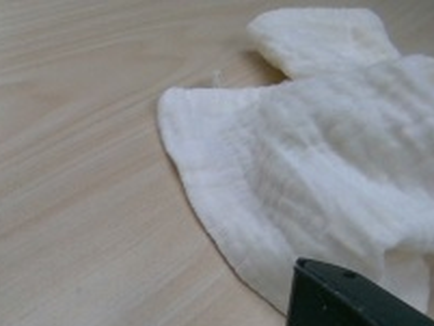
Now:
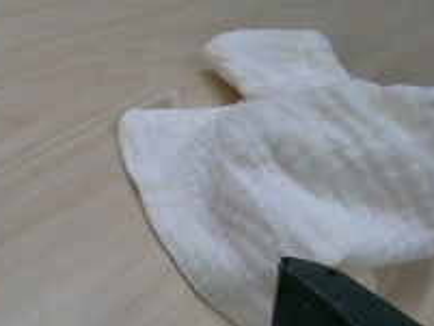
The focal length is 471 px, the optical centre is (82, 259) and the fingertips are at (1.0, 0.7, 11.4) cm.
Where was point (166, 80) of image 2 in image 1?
[207, 60]
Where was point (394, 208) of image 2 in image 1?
out of view
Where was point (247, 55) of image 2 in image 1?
[292, 34]
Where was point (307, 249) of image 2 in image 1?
[361, 231]
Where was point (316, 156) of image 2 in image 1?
[370, 135]
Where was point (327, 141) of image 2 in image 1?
[383, 119]
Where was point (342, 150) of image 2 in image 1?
[400, 128]
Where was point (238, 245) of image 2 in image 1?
[284, 227]
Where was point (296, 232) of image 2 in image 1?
[349, 213]
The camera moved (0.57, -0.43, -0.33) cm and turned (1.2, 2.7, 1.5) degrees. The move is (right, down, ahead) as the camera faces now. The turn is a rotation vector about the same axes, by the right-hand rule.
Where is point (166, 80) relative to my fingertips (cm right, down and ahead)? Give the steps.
Same point in image 1: (207, 60)
Lens distortion: small
Corrected for the turn = (207, 60) rotated by (-1.2, -2.7, -1.5) degrees = (178, 71)
Parallax in x = 178 - 166 = 12 px
Pixels from centre = 178 - 82 = 96 px
Depth = (focal length * move right - pixels from centre * move ahead) / parallax = (471 * 0.57 - 96 * (-0.33)) / 12 = (268.47 - (-31.68)) / 12 = 300.15 / 12 = 25.0 cm
Right of the camera = (x - centre x) * depth / focal length = (166 - 82) * 25.0 / 471 = 4.5 cm
Down from the camera = (y - centre y) * depth / focal length = (80 - 259) * 25.0 / 471 = -9.5 cm
From the fingertips = (right, down, depth) - fingertips = (4.5, -9.5, 25.0) - (1.0, 0.7, 11.4) = (3.5, -10.2, 13.6) cm
Between the fingers? no
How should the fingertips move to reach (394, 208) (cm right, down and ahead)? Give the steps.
Same point in image 1: out of view, so can't triangulate
Depth ≈ 16.7 cm
Right of the camera = (x - centre x) * depth / focal length = (394 - 82) * 16.7 / 471 = 11.1 cm
Down from the camera = (y - centre y) * depth / focal length = (208 - 259) * 16.7 / 471 = -1.8 cm
From the fingertips = (right, down, depth) - fingertips = (11.1, -1.8, 16.7) - (1.0, 0.7, 11.4) = (10.1, -2.5, 5.3) cm
Between the fingers? no
